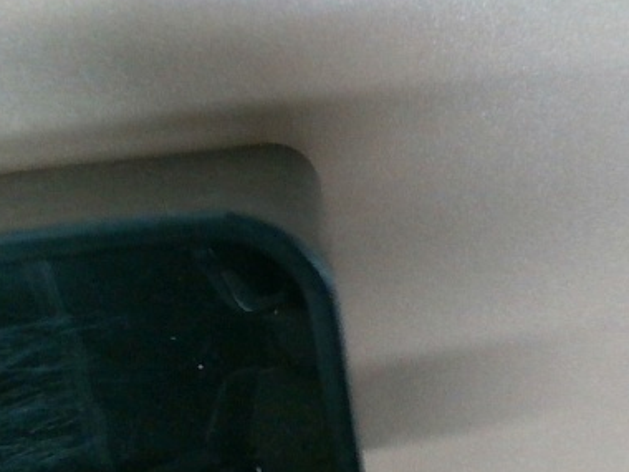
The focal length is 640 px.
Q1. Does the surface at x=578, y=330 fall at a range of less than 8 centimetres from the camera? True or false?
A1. false

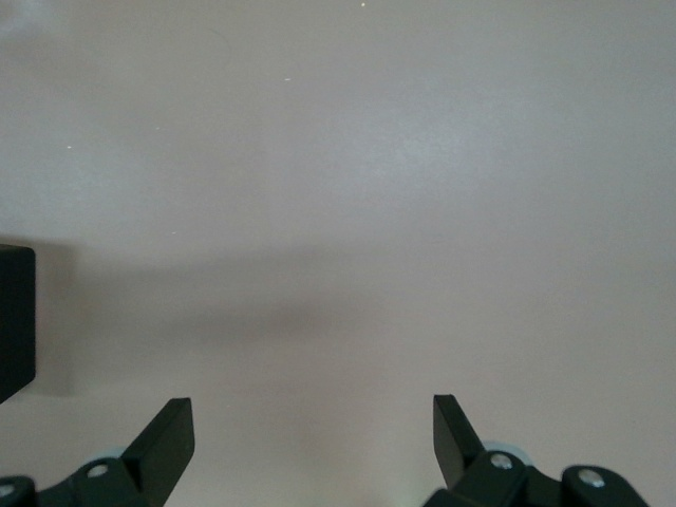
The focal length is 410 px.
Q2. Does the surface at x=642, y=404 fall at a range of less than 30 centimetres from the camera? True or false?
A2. false

